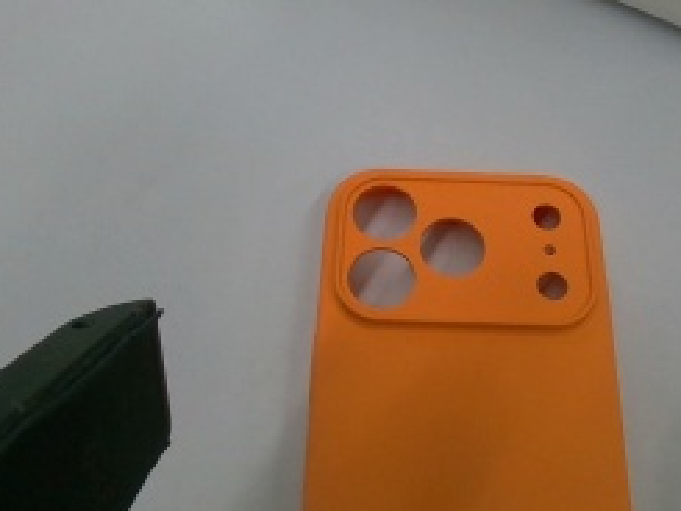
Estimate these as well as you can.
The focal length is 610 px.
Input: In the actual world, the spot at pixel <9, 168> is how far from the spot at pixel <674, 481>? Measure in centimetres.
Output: 20.6 centimetres
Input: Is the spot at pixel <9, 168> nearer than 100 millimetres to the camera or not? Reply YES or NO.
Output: NO
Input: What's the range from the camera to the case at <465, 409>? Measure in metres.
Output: 0.142 metres
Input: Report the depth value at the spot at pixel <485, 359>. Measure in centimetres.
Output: 14.6 centimetres
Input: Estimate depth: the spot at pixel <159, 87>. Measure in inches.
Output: 7.9 inches
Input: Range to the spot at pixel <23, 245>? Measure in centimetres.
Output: 18.0 centimetres
